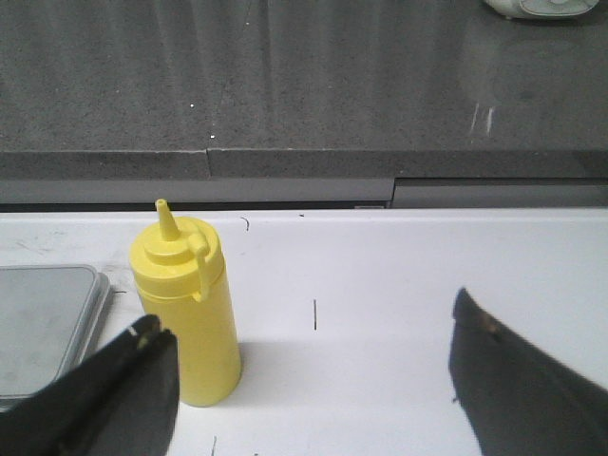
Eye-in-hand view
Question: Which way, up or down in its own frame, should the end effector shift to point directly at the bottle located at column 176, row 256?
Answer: Down.

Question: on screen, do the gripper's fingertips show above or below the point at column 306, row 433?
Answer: Above.

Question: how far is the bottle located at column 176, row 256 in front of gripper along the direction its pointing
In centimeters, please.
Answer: 17.0 cm.

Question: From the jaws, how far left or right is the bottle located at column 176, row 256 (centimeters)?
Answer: 8.3 cm left.

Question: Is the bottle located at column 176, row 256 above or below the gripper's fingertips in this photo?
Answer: Above.

